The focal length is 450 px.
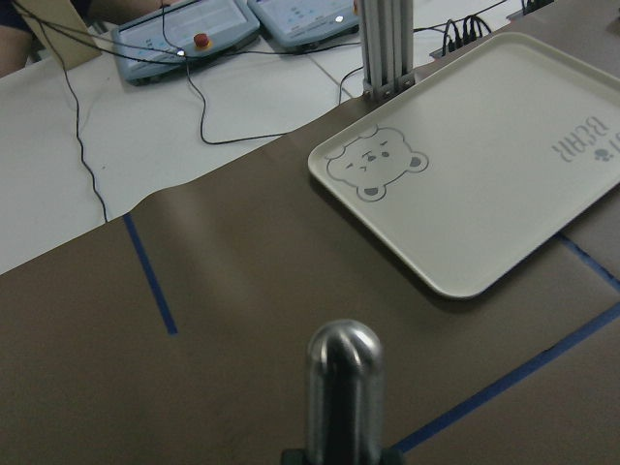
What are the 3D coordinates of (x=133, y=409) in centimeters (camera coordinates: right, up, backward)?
(-17.0, -16.7, -43.1)

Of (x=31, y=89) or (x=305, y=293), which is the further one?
(x=31, y=89)

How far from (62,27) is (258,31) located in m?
0.40

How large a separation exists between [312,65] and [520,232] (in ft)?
1.79

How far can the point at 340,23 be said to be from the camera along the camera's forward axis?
879 mm

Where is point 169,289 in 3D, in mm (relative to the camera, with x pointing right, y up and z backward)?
(-157, -60, -501)

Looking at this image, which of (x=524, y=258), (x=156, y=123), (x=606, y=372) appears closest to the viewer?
(x=606, y=372)

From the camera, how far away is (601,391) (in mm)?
379

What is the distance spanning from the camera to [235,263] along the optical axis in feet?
1.66

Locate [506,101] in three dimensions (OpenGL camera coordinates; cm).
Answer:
(25.3, 17.3, -58.2)

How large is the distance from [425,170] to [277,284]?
22.2cm

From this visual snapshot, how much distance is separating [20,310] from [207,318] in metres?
0.23

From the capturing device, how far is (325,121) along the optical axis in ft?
2.01

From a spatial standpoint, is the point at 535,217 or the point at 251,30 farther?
the point at 251,30

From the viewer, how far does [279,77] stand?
84.9cm

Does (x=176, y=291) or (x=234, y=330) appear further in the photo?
(x=176, y=291)

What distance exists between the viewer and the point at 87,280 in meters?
0.53

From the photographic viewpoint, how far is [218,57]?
0.91 metres

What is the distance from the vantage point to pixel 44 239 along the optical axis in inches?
27.73

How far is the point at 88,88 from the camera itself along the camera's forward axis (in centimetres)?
92.6

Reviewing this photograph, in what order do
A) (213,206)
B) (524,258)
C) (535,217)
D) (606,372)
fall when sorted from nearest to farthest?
1. (606,372)
2. (524,258)
3. (535,217)
4. (213,206)

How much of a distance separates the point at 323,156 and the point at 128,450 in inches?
15.13

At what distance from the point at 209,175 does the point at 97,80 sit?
1.733 ft
